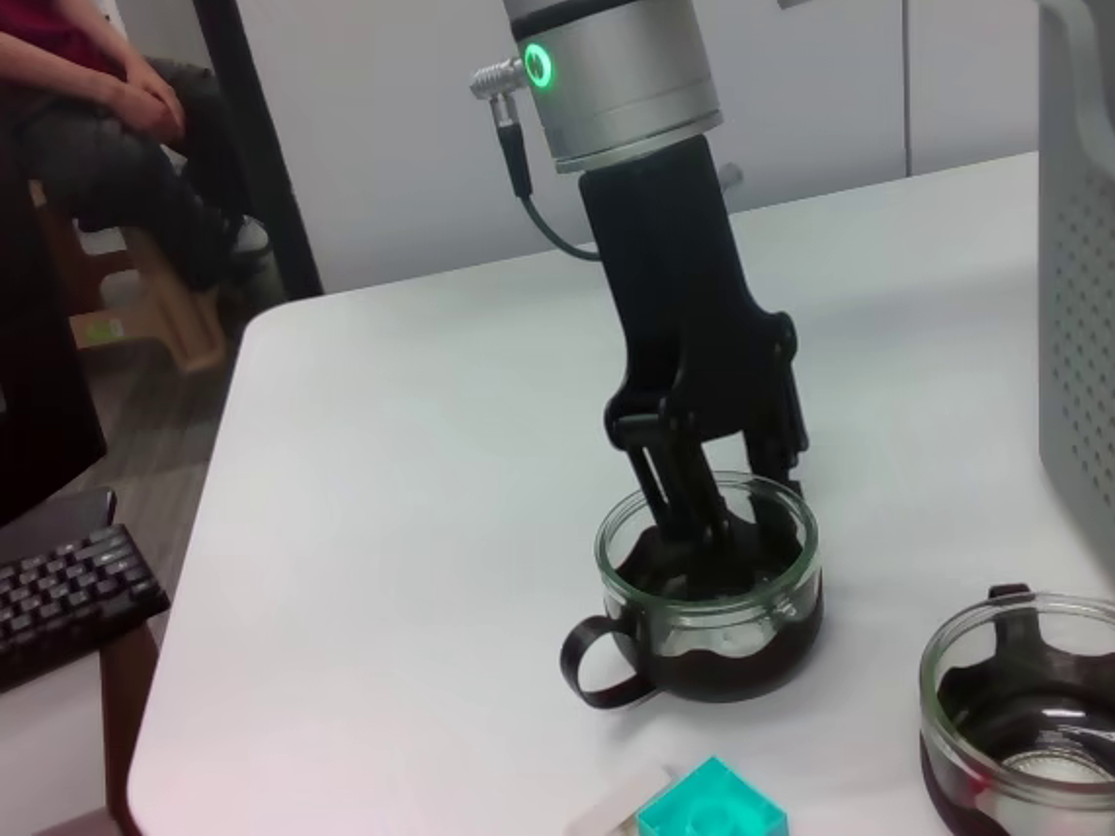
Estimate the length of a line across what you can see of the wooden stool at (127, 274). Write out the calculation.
Physical size ≈ 22.9 cm
Opposite edges: (94, 347), (146, 233)
Apparent size = sqrt((146 - 94)^2 + (347 - 233)^2) = 125 px
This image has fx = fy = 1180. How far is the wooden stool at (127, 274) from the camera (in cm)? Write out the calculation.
Depth = focal length * physical size / apparent size = 1180 * 22.9 / 125 = 216.2 cm
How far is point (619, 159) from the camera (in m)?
0.347
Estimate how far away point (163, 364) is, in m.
2.243
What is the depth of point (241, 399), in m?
0.617
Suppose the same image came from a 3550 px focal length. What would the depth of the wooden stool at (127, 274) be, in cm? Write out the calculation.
Depth = focal length * physical size / apparent size = 3550 * 22.9 / 125 = 650.4 cm
